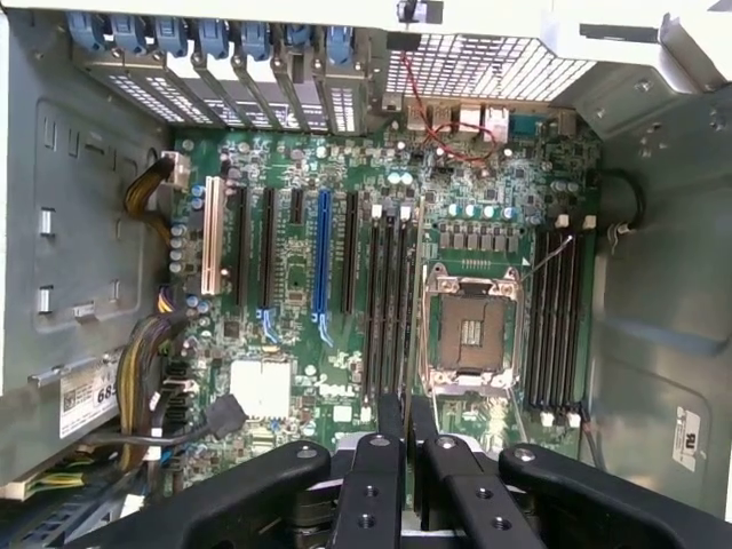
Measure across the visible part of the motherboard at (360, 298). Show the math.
Physical size ~ 30.8 cm
Edge pixels: (184, 307), (590, 288)
Size in the image = sqrt((590 - 184)**2 + (307 - 288)**2) = 406 px
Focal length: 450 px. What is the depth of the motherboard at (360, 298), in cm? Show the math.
Distance = focal length * physical size / size in the image = 450 * 30.8 / 406 = 34.1 cm
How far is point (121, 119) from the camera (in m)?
0.28
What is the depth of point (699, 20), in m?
0.20
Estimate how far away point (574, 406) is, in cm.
34.1
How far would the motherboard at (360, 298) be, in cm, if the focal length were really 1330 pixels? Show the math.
Distance = focal length * physical size / size in the image = 1330 * 30.8 / 406 = 100.9 cm
